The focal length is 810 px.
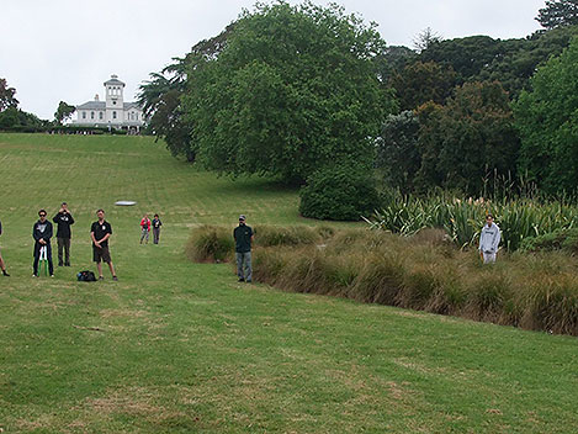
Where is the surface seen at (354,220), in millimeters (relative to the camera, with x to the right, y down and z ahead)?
(3926, 185, 48411)

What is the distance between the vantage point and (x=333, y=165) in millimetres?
52438

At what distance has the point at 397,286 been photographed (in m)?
14.8

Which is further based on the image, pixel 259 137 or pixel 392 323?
pixel 259 137

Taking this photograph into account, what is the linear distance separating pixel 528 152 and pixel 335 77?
15.5 meters

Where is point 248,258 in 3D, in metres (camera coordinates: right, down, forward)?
(-0.88, 0.91, 18.13)

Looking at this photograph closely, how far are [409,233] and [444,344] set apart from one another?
45.2 ft

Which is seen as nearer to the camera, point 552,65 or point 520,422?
point 520,422

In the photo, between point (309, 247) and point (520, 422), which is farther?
point (309, 247)

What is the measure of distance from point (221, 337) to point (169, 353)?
4.38ft

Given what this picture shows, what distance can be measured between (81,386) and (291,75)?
49539 millimetres

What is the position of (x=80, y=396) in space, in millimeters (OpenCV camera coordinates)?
(-1765, 1531, 7134)

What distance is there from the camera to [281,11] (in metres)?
57.0

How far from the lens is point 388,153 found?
55.7 m

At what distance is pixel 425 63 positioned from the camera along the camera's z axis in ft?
247

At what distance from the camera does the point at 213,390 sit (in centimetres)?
736

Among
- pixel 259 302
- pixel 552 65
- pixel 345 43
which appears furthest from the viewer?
pixel 345 43

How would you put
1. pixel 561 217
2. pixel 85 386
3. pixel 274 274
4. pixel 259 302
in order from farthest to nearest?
1. pixel 561 217
2. pixel 274 274
3. pixel 259 302
4. pixel 85 386

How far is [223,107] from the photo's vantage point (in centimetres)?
5747

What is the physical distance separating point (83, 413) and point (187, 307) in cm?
690

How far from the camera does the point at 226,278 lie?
18888 mm

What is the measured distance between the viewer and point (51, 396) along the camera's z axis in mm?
7142

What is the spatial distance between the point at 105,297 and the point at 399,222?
1327cm
